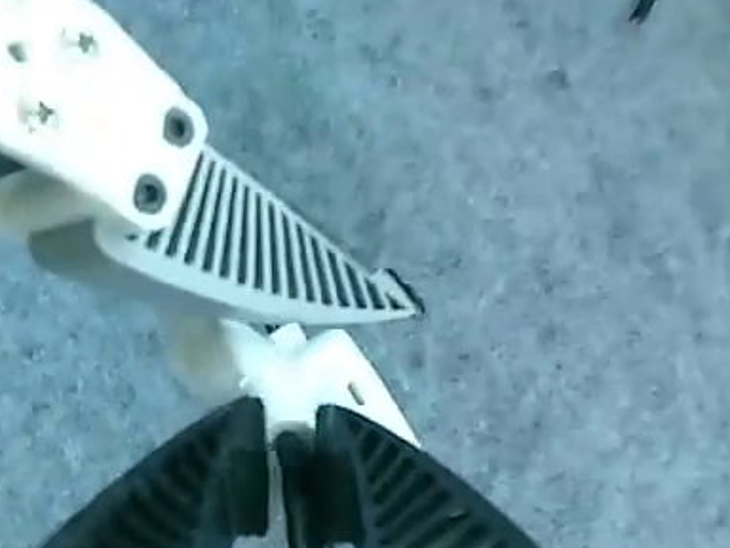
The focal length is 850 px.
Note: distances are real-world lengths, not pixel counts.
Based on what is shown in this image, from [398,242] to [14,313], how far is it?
10.9cm

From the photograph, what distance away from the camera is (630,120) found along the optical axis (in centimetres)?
26.7

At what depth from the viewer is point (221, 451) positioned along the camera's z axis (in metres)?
0.112

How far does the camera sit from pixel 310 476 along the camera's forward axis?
125 millimetres

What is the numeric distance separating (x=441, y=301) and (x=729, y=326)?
9.1cm

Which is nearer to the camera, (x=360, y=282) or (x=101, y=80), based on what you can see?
(x=101, y=80)

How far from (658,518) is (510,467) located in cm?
4.8

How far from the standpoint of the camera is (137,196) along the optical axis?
121mm

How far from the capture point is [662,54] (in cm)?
27.0

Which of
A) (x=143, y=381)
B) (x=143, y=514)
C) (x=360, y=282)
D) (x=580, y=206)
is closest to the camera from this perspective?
(x=143, y=514)

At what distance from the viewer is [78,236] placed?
0.124 m

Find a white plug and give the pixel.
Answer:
(312, 373)

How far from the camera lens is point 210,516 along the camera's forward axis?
0.333ft

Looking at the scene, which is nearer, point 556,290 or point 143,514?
point 143,514

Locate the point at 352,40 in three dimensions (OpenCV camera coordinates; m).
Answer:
(-0.004, -0.070, 0.256)

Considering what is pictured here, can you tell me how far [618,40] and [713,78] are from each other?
0.109 feet

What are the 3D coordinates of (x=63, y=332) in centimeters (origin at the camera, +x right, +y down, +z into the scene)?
(-8.3, 1.6, 23.6)

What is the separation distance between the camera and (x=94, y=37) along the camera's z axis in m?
0.111
